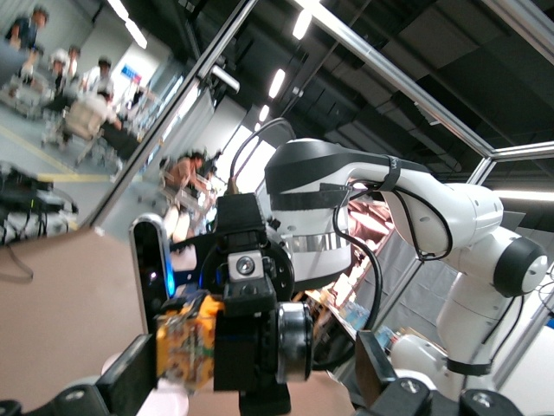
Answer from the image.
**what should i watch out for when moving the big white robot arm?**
move it slowly and make sure the loose black cables don't snag or get pulled tight.

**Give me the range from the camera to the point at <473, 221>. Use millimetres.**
498 millimetres

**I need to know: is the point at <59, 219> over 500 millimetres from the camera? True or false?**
true

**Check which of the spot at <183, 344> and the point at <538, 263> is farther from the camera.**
the point at <538, 263>

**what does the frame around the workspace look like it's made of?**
metal, probably aluminum

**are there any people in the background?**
yes, several on the left

